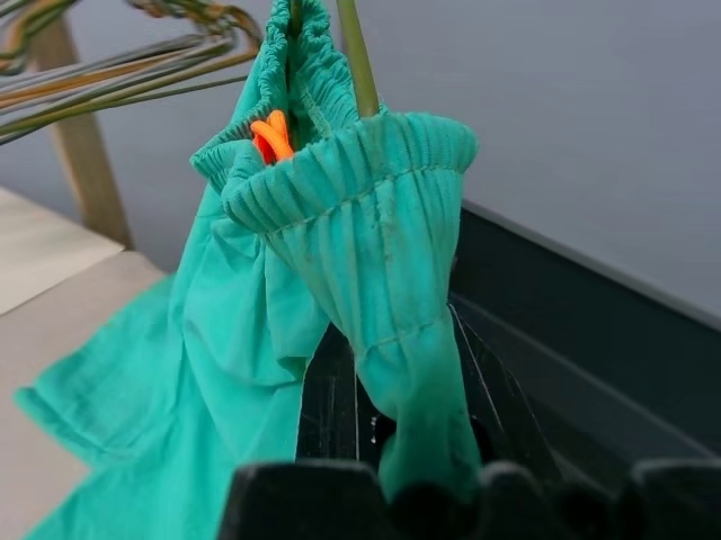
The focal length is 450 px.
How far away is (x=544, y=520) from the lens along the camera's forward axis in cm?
5.2

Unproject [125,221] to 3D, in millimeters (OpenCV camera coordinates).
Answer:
(-276, -56, 532)

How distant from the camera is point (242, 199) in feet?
0.221

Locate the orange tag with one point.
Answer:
(270,134)

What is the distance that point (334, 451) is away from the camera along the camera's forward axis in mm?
60

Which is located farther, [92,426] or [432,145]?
[92,426]

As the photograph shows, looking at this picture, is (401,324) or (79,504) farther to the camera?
(79,504)

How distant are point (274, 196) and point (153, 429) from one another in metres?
0.228

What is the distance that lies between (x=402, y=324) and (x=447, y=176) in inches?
0.92

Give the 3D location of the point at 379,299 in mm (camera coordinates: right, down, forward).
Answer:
(3, 4, 61)

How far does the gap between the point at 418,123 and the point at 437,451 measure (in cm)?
4.6

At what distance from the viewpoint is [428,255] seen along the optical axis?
0.203ft

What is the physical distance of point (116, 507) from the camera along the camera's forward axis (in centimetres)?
22.1

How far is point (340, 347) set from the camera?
0.224 feet

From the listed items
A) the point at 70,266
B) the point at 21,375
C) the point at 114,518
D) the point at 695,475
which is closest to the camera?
the point at 695,475

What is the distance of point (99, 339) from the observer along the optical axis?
1.015ft

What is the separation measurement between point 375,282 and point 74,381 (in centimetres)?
29.7

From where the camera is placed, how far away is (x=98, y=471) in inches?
9.14
